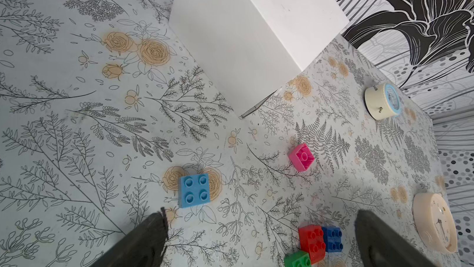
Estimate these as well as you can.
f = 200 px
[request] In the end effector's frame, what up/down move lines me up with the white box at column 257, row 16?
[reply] It's 7.5cm up in the gripper's frame.
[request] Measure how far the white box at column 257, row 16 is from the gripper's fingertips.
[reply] Around 16.6cm, I'd say.
